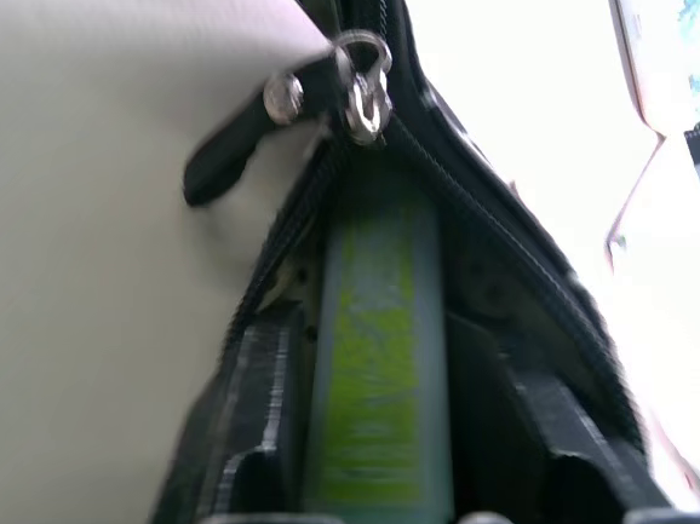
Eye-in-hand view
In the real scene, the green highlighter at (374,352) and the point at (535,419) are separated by 2.6 centimeters, point to point.
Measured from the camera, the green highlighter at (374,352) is 7.8 centimeters away.
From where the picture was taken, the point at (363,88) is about 8.2 centimeters away.
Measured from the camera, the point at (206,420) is 6.1 centimeters away.
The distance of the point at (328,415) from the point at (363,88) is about 5.5 centimeters.
